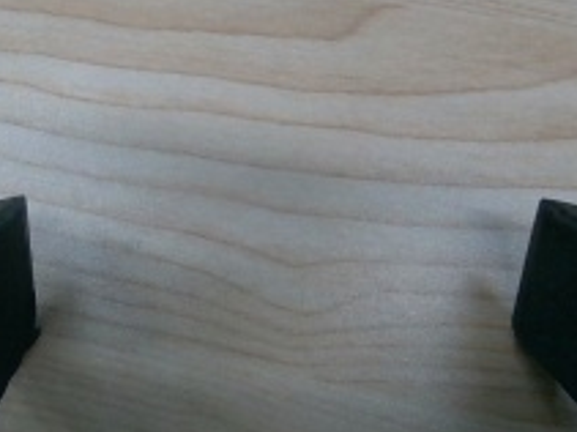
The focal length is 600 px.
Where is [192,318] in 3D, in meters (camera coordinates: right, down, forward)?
(-0.017, 0.017, 0.101)

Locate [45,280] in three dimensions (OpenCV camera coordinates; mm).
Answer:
(-43, 11, 101)

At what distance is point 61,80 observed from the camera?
0.120 meters

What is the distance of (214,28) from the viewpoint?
0.427 ft

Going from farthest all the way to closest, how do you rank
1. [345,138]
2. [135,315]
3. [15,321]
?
[345,138]
[135,315]
[15,321]

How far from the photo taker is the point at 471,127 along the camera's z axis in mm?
125

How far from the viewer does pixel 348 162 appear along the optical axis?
0.387 ft

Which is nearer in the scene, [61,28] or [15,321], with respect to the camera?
[15,321]

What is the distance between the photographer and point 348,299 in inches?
4.15

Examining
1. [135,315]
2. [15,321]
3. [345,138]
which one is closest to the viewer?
[15,321]

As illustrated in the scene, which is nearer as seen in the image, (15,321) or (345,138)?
(15,321)

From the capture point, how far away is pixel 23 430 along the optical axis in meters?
0.089

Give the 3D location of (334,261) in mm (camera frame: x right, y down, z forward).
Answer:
(8, 8, 108)

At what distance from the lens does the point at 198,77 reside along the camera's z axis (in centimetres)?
12.4

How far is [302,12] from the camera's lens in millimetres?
135

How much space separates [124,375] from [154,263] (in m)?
0.020

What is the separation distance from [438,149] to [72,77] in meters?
0.076

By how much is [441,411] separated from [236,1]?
0.095 meters

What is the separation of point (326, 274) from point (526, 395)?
3.7 centimetres

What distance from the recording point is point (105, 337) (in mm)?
97

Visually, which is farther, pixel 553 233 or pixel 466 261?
pixel 466 261

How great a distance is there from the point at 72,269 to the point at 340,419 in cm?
5.2

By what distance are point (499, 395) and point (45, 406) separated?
2.88 inches
